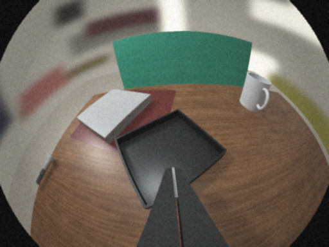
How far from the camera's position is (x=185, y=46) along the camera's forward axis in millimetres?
556

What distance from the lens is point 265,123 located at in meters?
0.210

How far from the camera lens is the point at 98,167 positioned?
0.569ft

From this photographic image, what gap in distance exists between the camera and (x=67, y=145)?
216mm

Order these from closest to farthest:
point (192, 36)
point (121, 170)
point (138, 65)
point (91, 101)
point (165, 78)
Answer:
point (121, 170)
point (91, 101)
point (192, 36)
point (138, 65)
point (165, 78)

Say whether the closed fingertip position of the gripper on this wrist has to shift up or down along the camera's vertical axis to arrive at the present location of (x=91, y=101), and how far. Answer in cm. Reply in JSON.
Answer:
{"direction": "up", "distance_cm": 14.8}

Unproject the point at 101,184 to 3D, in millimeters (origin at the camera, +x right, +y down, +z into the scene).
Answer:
(-110, 108, 148)

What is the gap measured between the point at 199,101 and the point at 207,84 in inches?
5.03

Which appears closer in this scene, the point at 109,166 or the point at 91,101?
the point at 109,166

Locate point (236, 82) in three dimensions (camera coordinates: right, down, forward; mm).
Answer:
(575, -324, 692)

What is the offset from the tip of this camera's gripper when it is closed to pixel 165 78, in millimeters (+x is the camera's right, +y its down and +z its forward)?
(-8, -374, 605)

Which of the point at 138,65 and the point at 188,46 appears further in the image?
the point at 138,65

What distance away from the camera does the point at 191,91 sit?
345mm

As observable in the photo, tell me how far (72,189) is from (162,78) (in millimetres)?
767

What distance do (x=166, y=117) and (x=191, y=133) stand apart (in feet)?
0.212

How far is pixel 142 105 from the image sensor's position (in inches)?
11.06

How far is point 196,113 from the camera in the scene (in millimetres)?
260

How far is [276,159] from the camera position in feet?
0.443

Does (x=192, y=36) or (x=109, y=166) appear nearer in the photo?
(x=109, y=166)

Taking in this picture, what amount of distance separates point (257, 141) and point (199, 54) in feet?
2.097

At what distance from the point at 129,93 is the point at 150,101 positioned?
3.10 inches

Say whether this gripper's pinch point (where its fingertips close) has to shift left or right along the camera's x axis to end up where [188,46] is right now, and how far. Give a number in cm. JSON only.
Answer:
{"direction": "right", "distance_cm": 14.2}

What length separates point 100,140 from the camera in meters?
0.223

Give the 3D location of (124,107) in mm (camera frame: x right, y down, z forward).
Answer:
(-103, -40, 265)

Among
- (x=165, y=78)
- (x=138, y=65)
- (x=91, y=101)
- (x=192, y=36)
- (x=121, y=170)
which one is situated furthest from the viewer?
(x=165, y=78)

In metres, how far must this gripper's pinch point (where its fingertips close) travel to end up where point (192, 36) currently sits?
0.725

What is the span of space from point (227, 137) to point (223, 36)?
2.290ft
